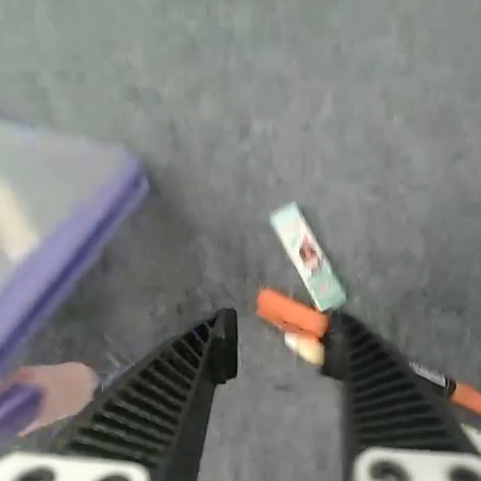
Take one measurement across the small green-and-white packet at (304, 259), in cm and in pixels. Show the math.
True size: about 1.7 cm
Opposite edges: (294, 265), (322, 250)
Apparent size = sqrt((322 - 294)^2 + (265 - 250)^2) = 32 px
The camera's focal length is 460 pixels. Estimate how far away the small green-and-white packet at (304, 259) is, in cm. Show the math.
Distance from the camera = focal length * true size / apparent size = 460 * 1.7 / 32 = 24.4 cm
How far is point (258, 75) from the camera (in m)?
0.290
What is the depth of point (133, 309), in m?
0.246
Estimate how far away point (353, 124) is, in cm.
28.9
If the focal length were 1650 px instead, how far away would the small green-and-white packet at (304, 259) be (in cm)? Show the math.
Distance from the camera = focal length * true size / apparent size = 1650 * 1.7 / 32 = 87.7 cm
